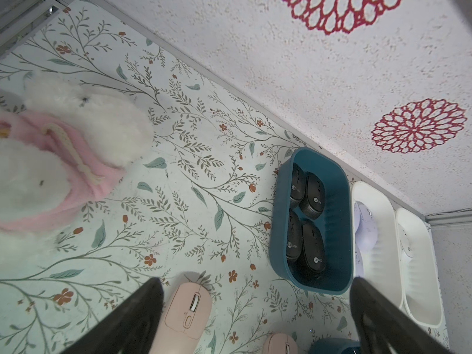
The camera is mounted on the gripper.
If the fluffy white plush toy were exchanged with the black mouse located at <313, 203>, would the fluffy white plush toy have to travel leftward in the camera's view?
no
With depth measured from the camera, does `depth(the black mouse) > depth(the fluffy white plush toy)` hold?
yes
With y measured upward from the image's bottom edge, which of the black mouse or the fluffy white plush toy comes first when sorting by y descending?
the fluffy white plush toy
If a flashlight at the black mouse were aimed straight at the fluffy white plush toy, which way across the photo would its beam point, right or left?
left
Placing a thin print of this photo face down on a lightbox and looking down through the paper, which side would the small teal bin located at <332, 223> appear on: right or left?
left
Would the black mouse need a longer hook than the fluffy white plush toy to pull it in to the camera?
yes
